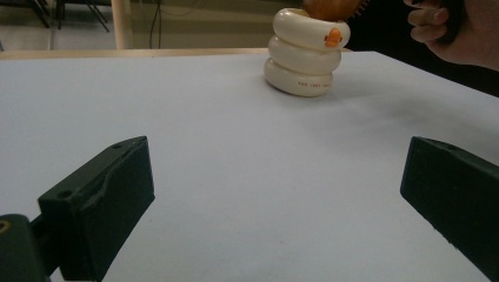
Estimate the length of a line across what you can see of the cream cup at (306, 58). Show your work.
Actual size ≈ 9.5 cm
Edges: (268, 50), (337, 65)
Size in pixels = √((337 − 268)² + (65 − 50)²) = 71 px
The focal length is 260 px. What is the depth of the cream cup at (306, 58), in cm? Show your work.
Depth = focal length × actual size ÷ size in pixels = 260 × 9.5 ÷ 71 = 34.8 cm
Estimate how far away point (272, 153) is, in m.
0.241
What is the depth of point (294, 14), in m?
0.316
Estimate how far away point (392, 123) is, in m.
0.337
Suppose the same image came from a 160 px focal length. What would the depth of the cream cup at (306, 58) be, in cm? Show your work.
Depth = focal length × actual size ÷ size in pixels = 160 × 9.5 ÷ 71 = 21.4 cm
